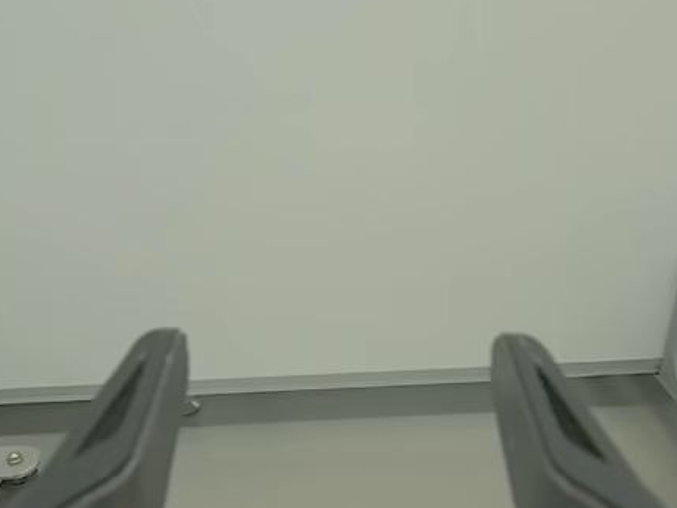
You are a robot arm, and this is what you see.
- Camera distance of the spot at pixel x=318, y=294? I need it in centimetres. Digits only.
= 83.3
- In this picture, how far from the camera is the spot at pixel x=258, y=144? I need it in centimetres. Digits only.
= 75.8
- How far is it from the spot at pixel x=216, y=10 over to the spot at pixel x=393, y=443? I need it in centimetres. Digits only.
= 50.6
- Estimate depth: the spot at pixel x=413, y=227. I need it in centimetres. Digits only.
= 81.0
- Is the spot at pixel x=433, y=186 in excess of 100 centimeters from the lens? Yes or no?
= No.
